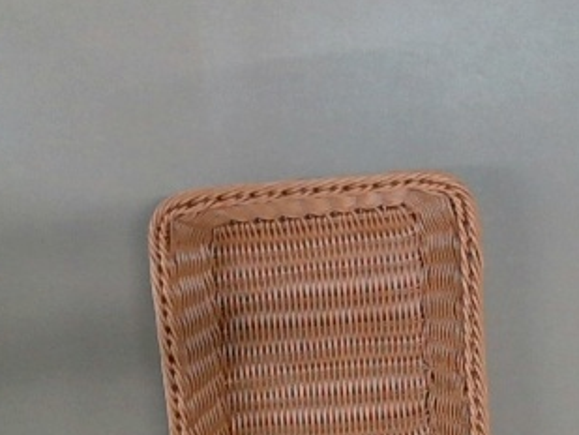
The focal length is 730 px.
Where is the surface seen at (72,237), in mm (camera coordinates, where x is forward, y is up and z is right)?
(611, -16, -178)

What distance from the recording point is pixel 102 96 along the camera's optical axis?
59.4cm

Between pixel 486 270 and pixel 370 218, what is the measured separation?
0.352ft

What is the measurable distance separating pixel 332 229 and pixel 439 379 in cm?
15.0

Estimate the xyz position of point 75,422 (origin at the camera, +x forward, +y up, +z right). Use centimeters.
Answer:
(63.1, -17.4, -18.0)

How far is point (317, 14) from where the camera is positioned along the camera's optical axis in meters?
0.573

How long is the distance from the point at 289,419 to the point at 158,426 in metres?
0.112

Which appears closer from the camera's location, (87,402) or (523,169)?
(523,169)

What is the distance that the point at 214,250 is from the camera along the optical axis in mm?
597

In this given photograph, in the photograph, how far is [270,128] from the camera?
588 mm

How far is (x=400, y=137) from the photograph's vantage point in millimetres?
581

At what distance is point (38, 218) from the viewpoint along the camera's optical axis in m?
0.611

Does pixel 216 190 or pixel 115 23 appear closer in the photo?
pixel 216 190

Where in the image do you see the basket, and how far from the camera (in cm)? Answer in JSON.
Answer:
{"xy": [325, 387], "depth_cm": 60.7}

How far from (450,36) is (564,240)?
0.191m

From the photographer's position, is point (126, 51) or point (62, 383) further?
point (62, 383)

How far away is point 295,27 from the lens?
0.575 m

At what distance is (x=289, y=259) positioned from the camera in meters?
0.593
